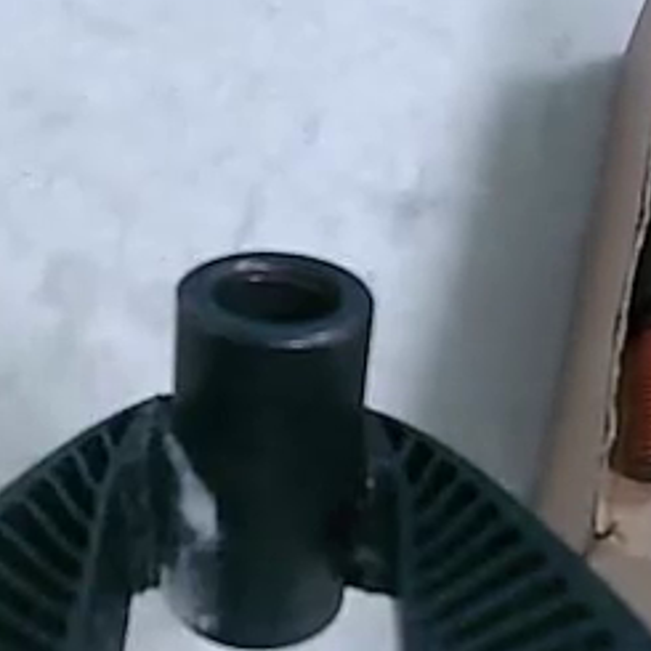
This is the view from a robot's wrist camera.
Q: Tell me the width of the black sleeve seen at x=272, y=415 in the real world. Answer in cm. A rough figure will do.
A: roughly 2 cm
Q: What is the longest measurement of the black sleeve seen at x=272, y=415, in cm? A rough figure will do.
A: roughly 4 cm
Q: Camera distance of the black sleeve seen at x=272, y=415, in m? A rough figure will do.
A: roughly 0.12 m
